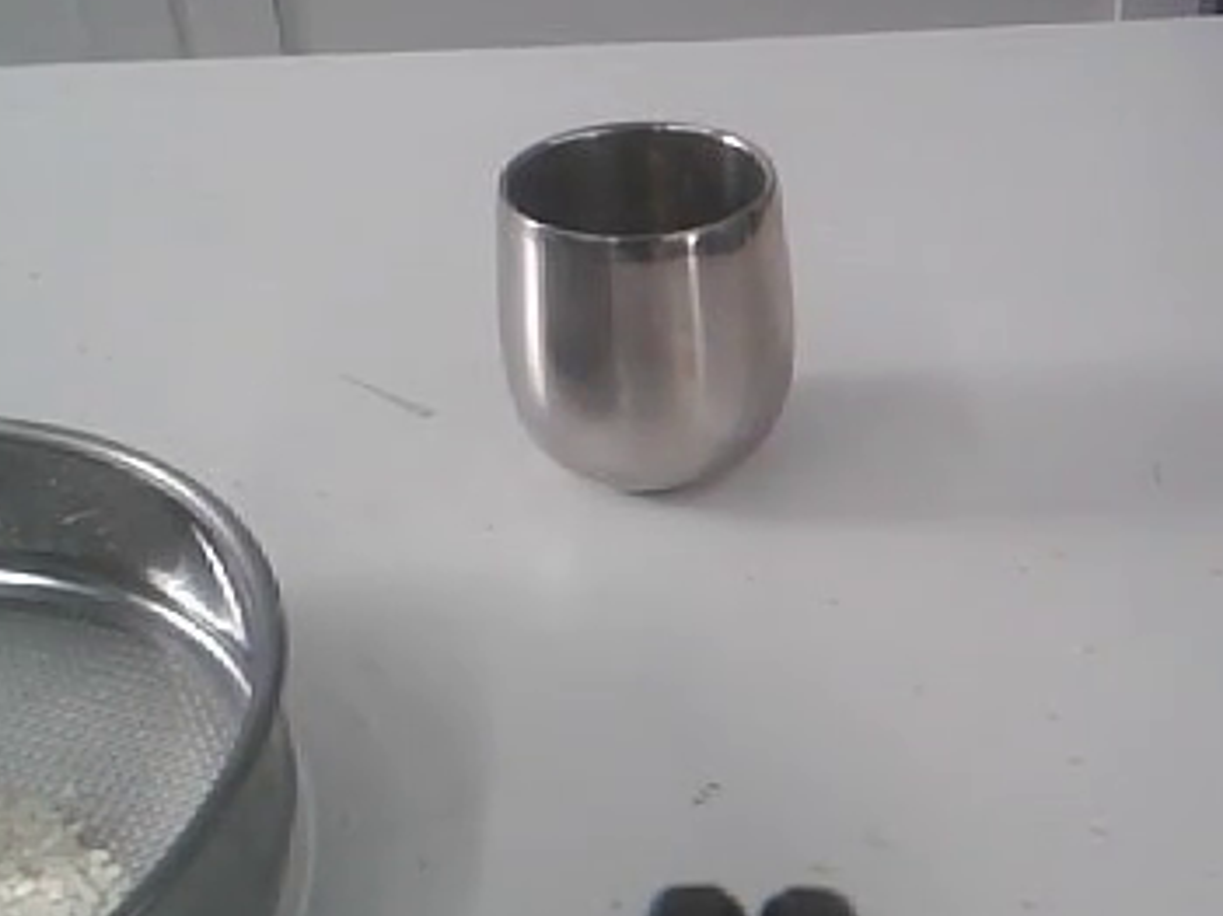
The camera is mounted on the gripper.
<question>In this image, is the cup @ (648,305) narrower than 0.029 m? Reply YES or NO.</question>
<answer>NO.</answer>
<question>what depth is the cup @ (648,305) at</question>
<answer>I'd say 39.7 cm.</answer>
